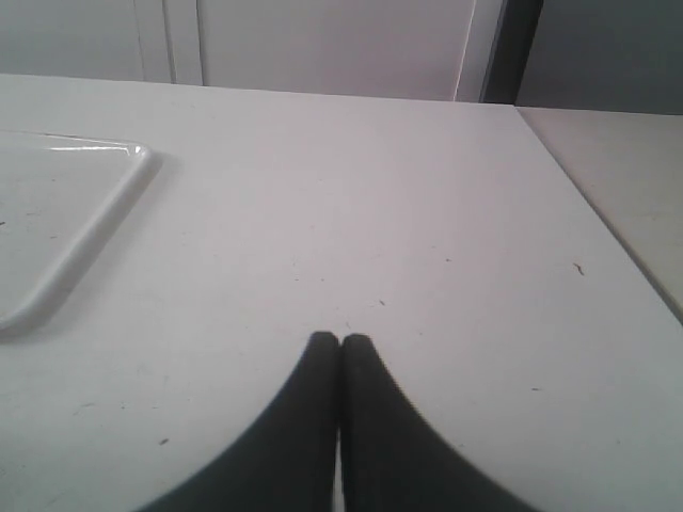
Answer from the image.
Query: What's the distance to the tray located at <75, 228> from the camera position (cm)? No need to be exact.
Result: 43 centimeters
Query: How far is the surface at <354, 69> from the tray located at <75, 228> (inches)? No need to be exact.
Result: 33 inches
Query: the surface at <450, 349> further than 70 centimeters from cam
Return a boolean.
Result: false
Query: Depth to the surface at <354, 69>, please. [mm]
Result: 1152 millimeters
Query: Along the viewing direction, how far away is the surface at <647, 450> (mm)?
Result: 294 millimeters
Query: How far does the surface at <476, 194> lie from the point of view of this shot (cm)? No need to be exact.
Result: 52 centimeters
